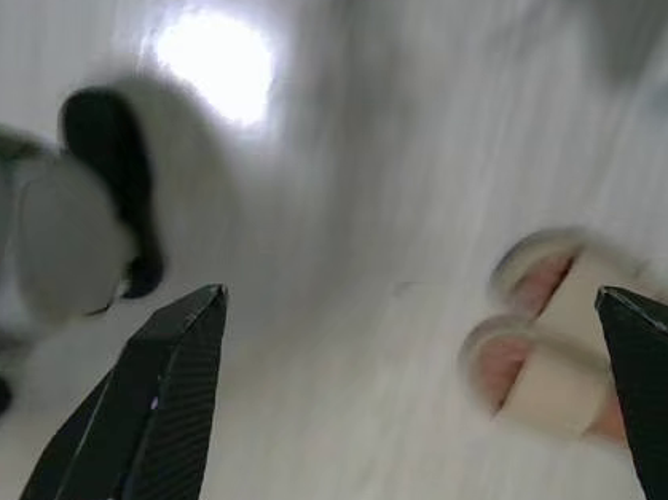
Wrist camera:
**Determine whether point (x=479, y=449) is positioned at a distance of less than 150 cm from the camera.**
yep

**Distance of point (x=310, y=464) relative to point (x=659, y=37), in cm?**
51.9 cm

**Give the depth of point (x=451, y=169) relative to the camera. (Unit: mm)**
576 mm

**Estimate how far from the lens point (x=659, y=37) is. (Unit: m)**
0.530 m

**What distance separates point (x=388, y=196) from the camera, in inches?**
23.0 in

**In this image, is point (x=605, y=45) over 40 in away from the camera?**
nope

